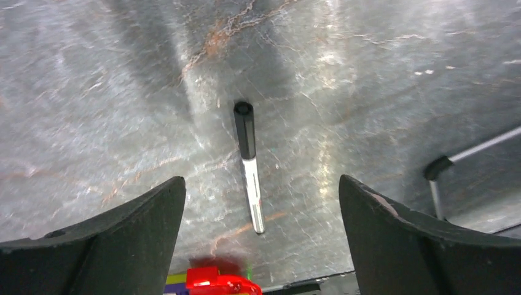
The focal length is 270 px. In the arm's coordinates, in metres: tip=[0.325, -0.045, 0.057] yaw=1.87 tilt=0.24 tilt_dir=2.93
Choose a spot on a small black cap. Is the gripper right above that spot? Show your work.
Small black cap: at (243, 109)
Spot straight below the gripper: (254, 138)
Offset right in the image: about -0.006 m
Offset up in the image: about 0.023 m
Image right, in the arm's axes = (cos(yaw), sin(yaw)) = (cos(1.87), sin(1.87)) = (-0.295, 0.956)
Image up, in the arm's axes = (-sin(yaw), cos(yaw)) = (-0.956, -0.295)
Move = offset right * image right + offset up * image up = -0.006 * (-0.295, 0.956) + 0.023 * (-0.956, -0.295) = (-0.020, -0.013) m
Goal = tip + move = (0.325, -0.045) + (-0.020, -0.013) = (0.305, -0.058) m
Distance to move = sqrt((-0.020)^2 + (-0.013)^2) = 0.024 m
Lined up (within 0.02 m)? 0.024 >= 0.02, so no
